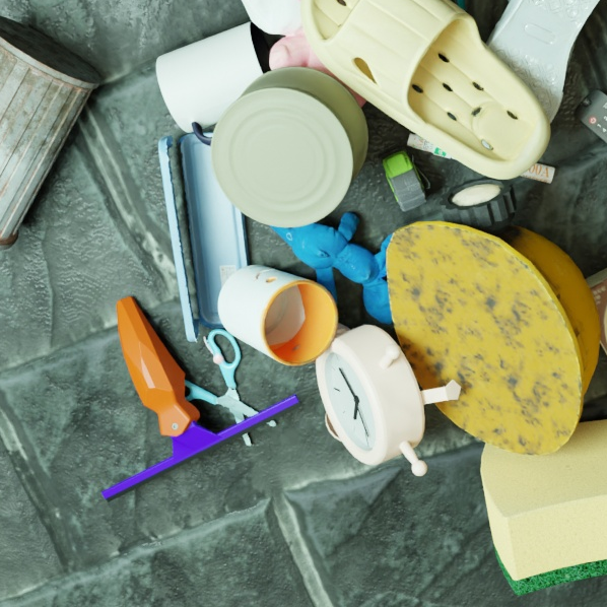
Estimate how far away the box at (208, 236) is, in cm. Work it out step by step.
Opposite edges: (190, 133), (220, 327)
Physical span ≈ 19.7 cm
Span in pixels = √((220 - 190)² + (327 - 133)²) = 196 px
Focal length ≈ 930 px
Distance = focal length × physical span / span in pixels = 930 × 19.7 / 196 = 93.5 cm
